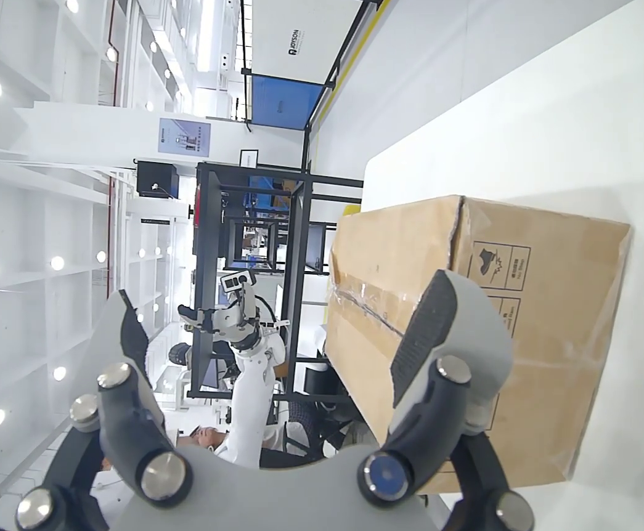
pixel 503,161 ↔ pixel 61,179 distance (cm) = 526.1
greater camera distance (pixel 569,47, pixel 25,124) = pixel 25,124
distance camera to pixel 503,161 (cm) = 39.2
pixel 431,275 or pixel 463,367 farther away = pixel 431,275
pixel 484,266 distance to camera (cm) = 23.1
pixel 61,179 camera depth (cm) = 374.7
pixel 569,47–pixel 25,124 distance (cm) = 481.4
d(pixel 463,367, pixel 431,275) (cm) = 18.1
